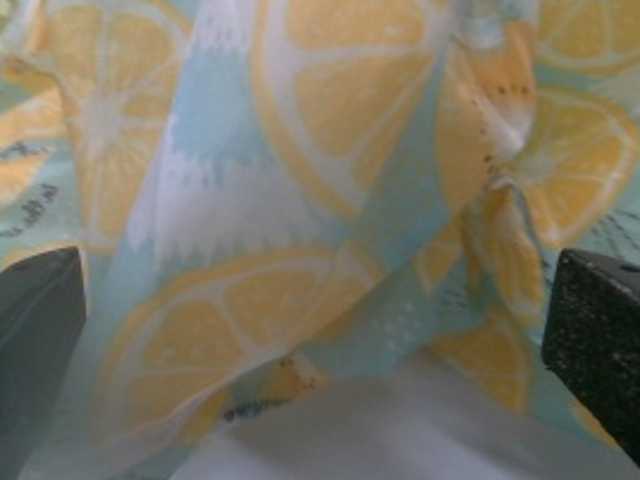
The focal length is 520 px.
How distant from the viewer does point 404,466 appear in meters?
0.15

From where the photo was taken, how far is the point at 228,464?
0.16m

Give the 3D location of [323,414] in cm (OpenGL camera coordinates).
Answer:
(0.1, -5.5, -16.6)

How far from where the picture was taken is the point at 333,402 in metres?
0.17

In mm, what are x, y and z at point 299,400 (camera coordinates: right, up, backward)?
(-7, -52, -170)

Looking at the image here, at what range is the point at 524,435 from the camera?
0.510ft

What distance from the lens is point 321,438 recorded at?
0.528ft

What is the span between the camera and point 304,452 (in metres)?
0.16

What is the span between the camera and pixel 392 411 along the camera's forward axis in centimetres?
16.4

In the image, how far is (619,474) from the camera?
148mm

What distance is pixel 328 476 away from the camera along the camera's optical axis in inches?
6.03
